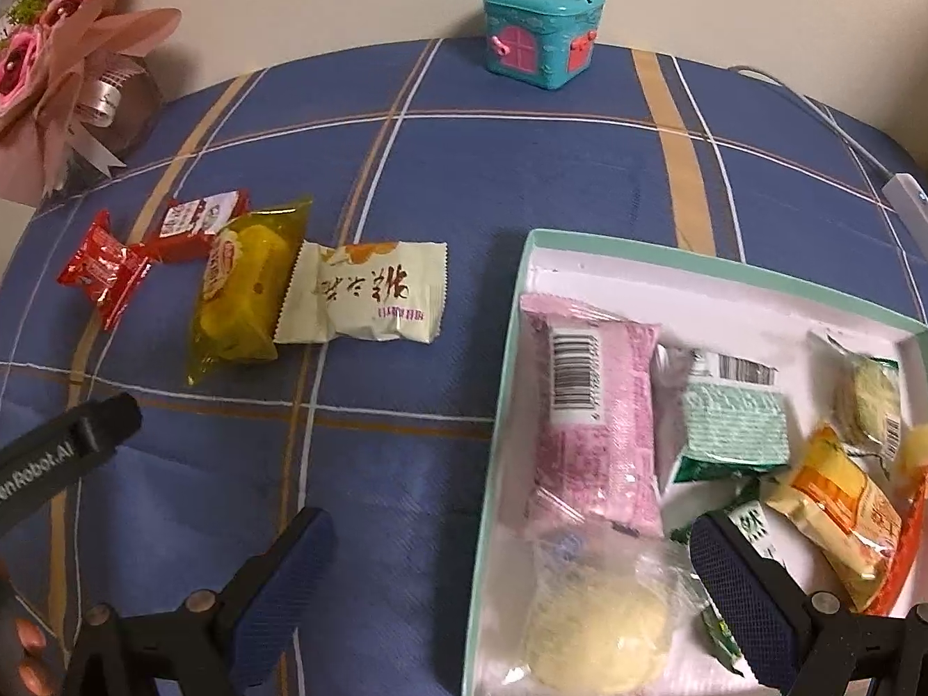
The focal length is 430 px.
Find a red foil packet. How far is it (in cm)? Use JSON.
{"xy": [186, 232], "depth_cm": 21.8}
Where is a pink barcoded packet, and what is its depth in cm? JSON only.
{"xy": [596, 464], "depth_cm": 15.8}
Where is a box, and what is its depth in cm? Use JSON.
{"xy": [716, 304], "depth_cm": 22.0}
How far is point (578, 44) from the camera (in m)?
0.256
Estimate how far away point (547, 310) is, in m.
0.190
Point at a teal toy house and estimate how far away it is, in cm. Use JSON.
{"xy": [542, 21], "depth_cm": 22.9}
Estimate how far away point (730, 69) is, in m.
0.326
